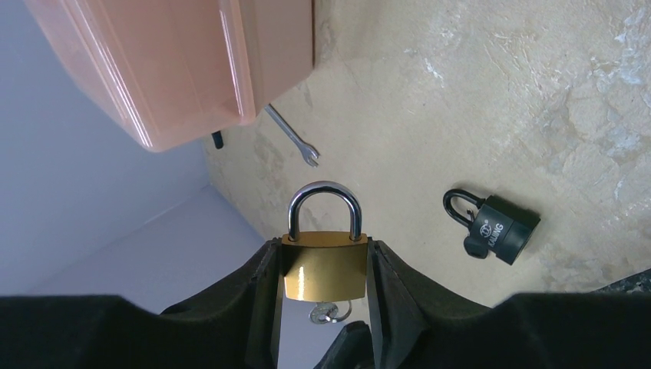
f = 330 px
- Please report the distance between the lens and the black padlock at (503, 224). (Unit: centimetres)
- 30.2 cm
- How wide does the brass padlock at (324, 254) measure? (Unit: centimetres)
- 3.7 cm
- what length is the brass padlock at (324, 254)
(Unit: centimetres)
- 5.2 cm
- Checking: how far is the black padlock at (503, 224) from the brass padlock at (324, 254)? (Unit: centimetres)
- 22.8 cm
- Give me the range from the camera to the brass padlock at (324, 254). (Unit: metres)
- 0.139 m
